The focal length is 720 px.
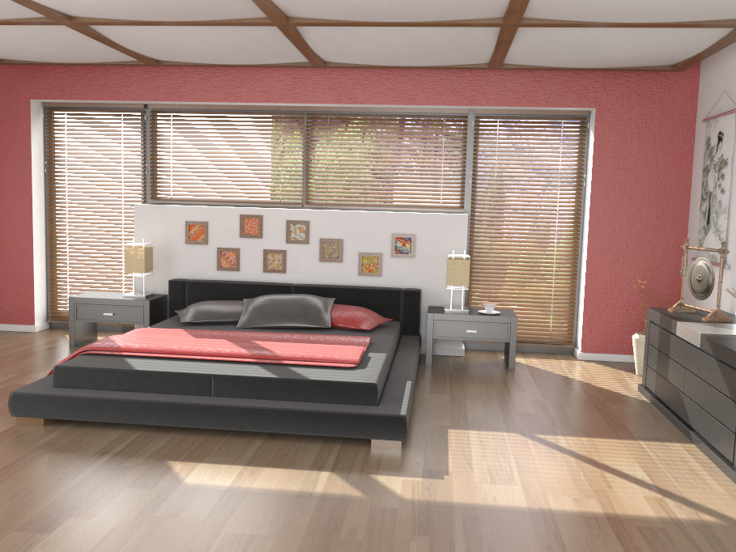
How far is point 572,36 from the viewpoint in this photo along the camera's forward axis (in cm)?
452

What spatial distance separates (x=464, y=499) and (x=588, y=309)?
3.34m

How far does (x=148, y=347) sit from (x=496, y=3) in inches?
112

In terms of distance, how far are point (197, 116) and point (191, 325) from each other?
2078 mm

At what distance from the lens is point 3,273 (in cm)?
658

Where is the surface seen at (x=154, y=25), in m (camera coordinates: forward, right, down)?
(4.59, -1.37, -1.60)

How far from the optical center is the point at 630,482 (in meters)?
3.38

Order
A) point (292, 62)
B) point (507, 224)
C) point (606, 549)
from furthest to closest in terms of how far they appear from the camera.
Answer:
point (507, 224)
point (292, 62)
point (606, 549)

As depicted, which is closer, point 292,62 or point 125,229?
point 292,62

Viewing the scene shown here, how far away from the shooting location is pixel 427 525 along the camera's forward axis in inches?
113

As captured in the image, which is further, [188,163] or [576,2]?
[188,163]

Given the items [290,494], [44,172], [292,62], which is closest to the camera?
[290,494]

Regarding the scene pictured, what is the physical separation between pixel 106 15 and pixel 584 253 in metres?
4.08

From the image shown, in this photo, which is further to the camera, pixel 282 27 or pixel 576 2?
pixel 282 27

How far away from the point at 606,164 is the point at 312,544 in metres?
4.36

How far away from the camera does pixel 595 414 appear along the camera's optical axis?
4.50 metres

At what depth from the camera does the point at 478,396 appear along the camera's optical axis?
484 cm

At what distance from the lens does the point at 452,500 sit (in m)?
3.12

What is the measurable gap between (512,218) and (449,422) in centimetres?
258

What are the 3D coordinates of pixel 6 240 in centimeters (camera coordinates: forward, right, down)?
(654, -330, -32)

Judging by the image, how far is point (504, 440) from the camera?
12.9 ft

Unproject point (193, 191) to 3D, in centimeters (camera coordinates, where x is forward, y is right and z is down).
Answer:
(650, -158, -77)

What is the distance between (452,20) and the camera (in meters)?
4.31
